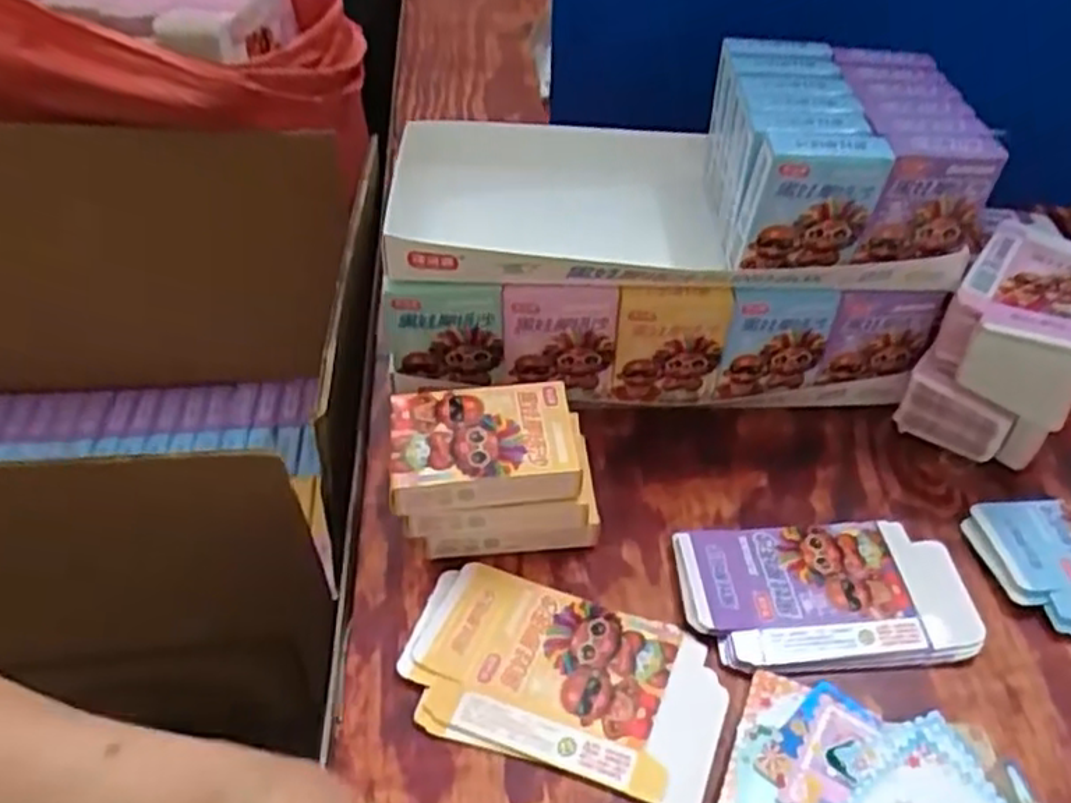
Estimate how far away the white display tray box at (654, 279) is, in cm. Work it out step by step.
Endpoints: (383, 245), (959, 283)
Real size: about 38.3 cm
Size in the image = sqrt((959 - 383)^2 + (283 - 245)^2) = 577 px
Focal length: about 860 px
Depth = focal length * real size / size in the image = 860 * 38.3 / 577 = 57.1 cm
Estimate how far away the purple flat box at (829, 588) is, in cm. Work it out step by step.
Endpoints: (683, 606), (968, 590)
Real size: about 15.3 cm
Size in the image = sqrt((968 - 683)^2 + (606 - 590)^2) = 285 px
Depth = focal length * real size / size in the image = 860 * 15.3 / 285 = 46.2 cm
